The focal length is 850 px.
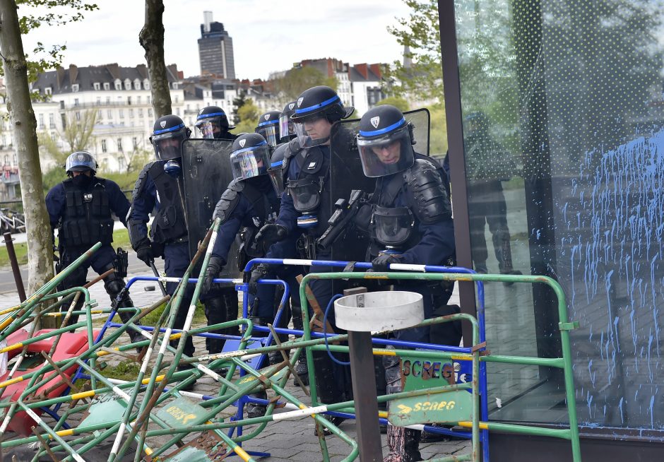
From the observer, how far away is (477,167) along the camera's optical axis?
4.23 m

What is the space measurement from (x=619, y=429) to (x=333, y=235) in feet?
7.16

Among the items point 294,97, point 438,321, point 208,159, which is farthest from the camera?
point 294,97

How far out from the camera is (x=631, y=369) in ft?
12.8

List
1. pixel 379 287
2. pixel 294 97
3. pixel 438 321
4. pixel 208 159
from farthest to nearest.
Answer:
pixel 294 97
pixel 208 159
pixel 379 287
pixel 438 321

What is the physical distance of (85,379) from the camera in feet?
19.5

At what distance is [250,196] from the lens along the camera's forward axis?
22.1 feet

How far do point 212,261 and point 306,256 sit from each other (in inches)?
28.3

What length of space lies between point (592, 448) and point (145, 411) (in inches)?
80.6

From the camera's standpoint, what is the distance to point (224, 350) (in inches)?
193

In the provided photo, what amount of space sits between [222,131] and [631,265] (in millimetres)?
4967

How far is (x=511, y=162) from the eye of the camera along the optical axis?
417 centimetres

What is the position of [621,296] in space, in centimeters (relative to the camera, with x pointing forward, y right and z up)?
(391, 133, -30)

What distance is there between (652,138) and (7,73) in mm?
6980

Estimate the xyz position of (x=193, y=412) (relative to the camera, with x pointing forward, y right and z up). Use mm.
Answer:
(3670, -598, -788)

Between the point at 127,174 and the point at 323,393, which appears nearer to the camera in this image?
the point at 323,393

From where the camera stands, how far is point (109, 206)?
8320mm

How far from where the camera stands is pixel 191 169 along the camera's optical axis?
7293 mm

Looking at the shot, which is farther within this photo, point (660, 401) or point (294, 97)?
point (294, 97)

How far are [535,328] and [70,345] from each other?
293 cm

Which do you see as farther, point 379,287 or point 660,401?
point 379,287

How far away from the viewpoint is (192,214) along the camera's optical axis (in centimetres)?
721

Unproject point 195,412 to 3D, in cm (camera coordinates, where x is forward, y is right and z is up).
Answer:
(367, -59, -78)
